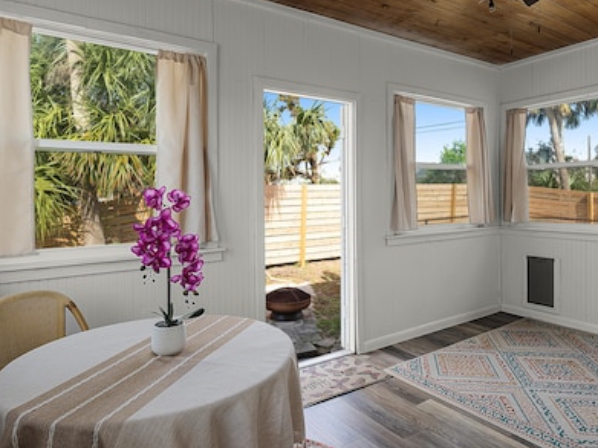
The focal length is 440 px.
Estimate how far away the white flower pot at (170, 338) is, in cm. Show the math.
Edges: (150, 340), (185, 340)
Physical size ≈ 12.6 cm
Size in the image = 185 − 150 = 35 px
Distance from the camera = focal length × physical size / size in the image = 440 × 12.6 / 35 = 158.4 cm
